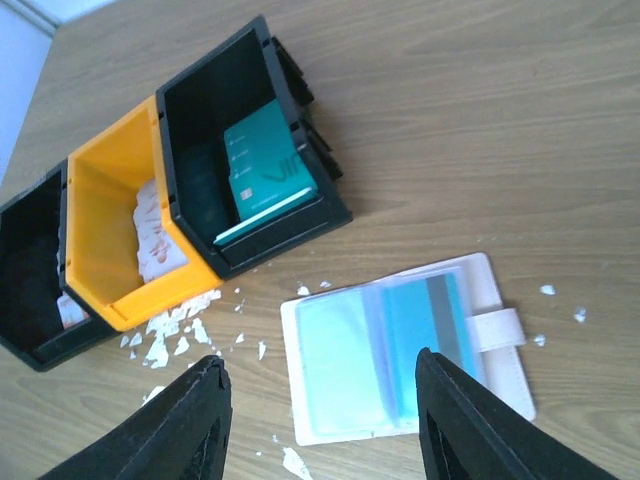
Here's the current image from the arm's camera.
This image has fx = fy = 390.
Estimate the teal credit card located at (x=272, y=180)'s position minus the fingertip point, component-wise along the camera axes x right, y down, z forward, in m.
[-0.044, -0.087, 0.251]
